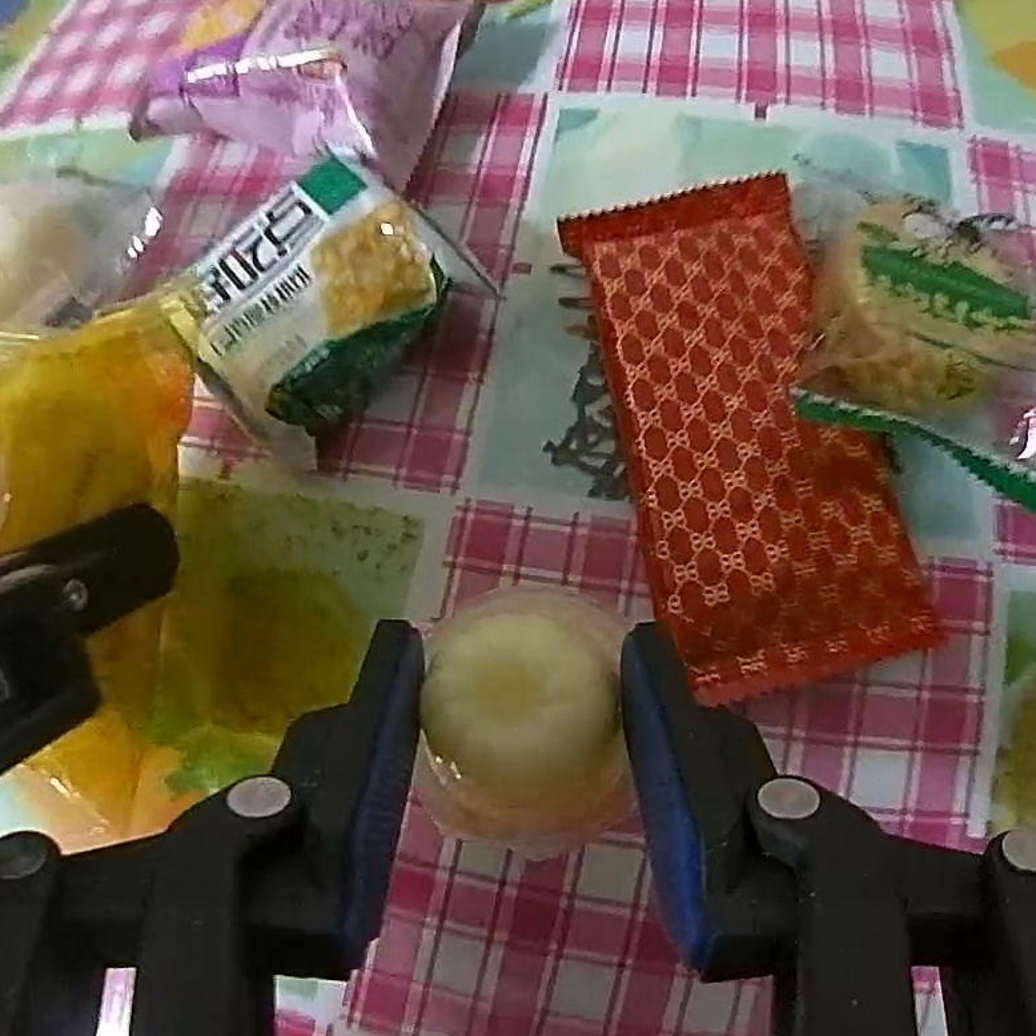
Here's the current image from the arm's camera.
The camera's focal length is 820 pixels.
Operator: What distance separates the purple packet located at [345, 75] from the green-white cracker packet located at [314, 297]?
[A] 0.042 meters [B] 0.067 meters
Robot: B
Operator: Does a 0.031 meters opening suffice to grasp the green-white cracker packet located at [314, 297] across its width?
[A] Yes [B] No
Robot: B
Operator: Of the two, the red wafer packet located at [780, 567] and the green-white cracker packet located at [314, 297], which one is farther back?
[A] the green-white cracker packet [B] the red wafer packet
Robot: A
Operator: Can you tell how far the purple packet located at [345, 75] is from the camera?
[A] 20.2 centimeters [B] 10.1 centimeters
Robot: A
